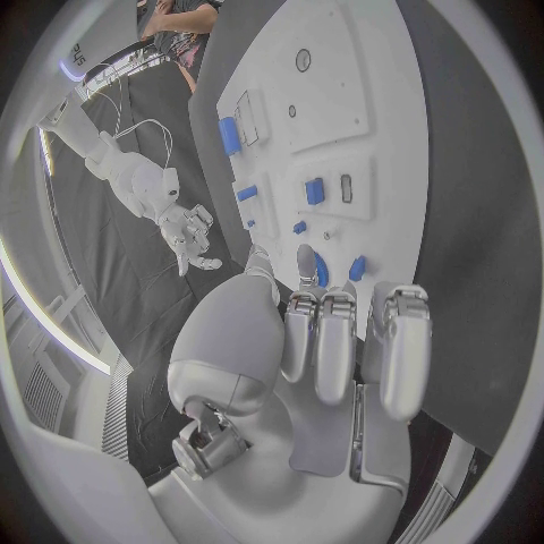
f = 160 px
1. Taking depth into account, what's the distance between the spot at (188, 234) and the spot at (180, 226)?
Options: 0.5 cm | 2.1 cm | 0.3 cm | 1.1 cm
2.1 cm
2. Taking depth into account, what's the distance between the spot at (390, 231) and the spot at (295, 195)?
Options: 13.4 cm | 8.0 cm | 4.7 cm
13.4 cm
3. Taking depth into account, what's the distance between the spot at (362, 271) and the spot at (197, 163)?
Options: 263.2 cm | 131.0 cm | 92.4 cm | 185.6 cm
131.0 cm
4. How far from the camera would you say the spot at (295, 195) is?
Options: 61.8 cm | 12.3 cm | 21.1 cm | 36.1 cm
21.1 cm
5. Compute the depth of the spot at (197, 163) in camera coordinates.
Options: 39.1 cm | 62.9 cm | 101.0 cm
101.0 cm
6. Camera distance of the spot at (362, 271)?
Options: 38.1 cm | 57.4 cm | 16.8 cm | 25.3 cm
16.8 cm
